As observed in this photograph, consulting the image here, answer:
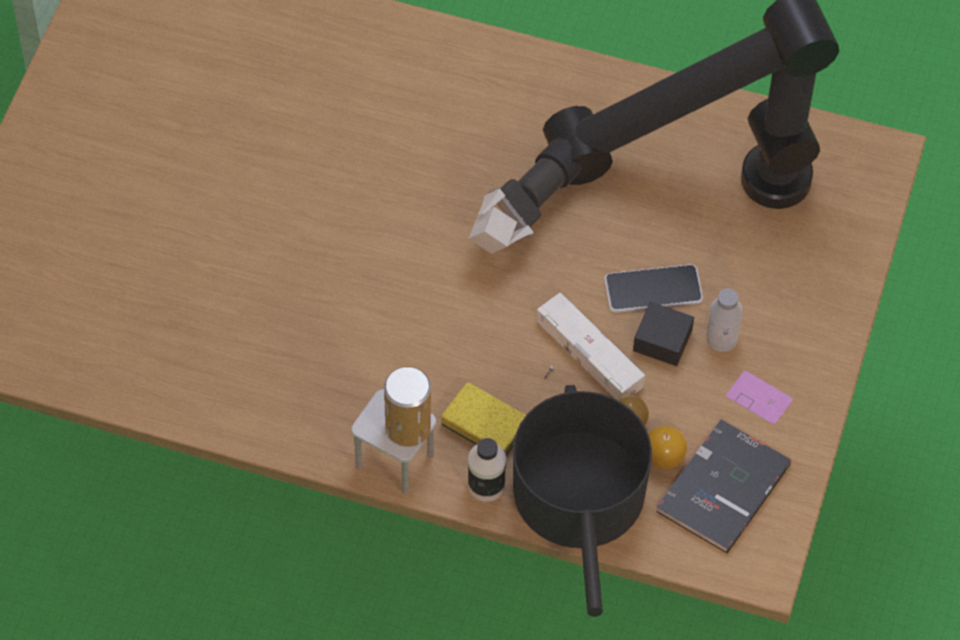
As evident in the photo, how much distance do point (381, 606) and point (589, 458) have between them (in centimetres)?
86.9

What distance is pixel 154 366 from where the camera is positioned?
450.6 cm

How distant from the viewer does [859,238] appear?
4.640m

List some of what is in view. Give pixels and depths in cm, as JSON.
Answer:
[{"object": "sponge", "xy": [482, 417], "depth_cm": 443.5}, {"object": "phone", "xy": [653, 288], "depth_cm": 457.8}]

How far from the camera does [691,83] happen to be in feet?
14.671

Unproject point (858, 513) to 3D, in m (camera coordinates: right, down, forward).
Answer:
(0.665, 0.340, 5.282)

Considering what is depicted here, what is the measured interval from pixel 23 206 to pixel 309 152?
0.452m

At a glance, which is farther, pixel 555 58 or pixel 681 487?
pixel 555 58

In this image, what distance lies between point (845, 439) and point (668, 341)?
96.1 centimetres

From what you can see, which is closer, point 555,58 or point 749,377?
point 749,377

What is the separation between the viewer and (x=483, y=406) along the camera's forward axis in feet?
14.583

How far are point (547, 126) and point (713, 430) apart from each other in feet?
1.858

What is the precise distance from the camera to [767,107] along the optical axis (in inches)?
178.15

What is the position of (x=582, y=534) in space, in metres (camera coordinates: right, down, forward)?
(0.144, 0.302, 4.234)

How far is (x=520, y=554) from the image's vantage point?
5232 mm

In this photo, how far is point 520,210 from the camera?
4.563m

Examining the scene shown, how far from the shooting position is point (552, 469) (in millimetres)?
4417

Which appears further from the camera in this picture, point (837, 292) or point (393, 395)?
point (837, 292)
